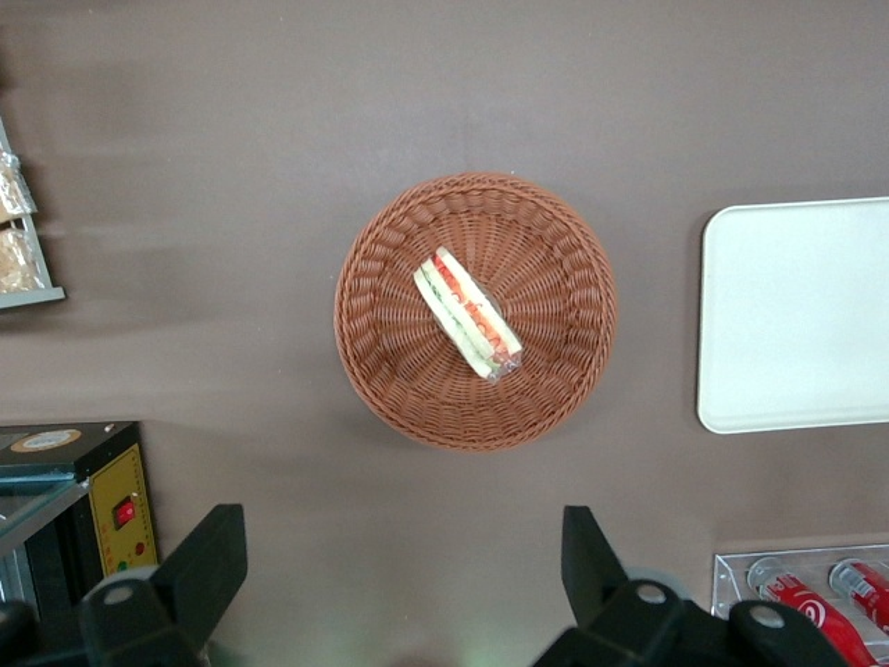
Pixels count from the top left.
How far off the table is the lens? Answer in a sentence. It's 60.2 cm up.
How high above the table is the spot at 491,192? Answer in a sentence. It's 5.1 cm up.
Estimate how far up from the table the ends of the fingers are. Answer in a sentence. The drop is 45.3 cm.
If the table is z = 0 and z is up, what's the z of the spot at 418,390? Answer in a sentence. Its height is 1.5 cm.
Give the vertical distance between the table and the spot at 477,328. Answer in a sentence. It's 10.6 cm up.
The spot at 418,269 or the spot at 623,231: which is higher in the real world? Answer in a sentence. The spot at 418,269 is higher.
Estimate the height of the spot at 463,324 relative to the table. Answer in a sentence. It's 9.8 cm up.
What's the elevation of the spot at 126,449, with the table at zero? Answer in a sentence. It's 3.9 cm up.
